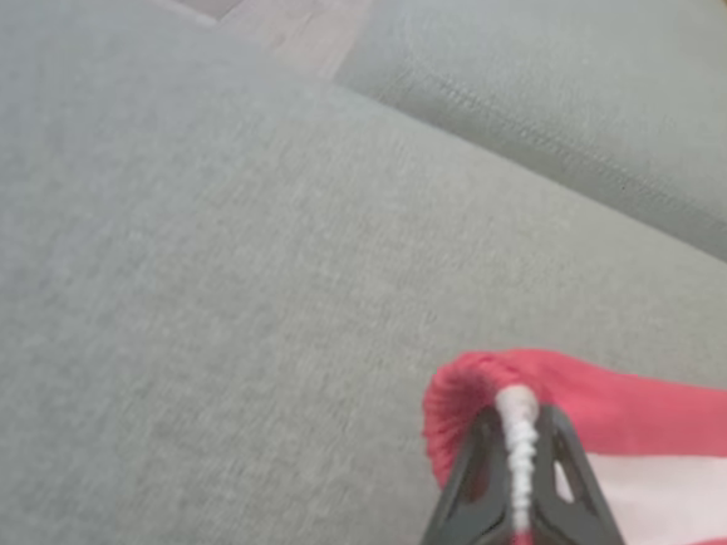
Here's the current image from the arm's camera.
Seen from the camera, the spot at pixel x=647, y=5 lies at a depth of 0.687 meters.
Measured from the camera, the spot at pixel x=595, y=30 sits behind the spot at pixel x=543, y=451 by 0.480 meters.
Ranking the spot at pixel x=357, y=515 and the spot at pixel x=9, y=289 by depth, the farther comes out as the spot at pixel x=9, y=289.
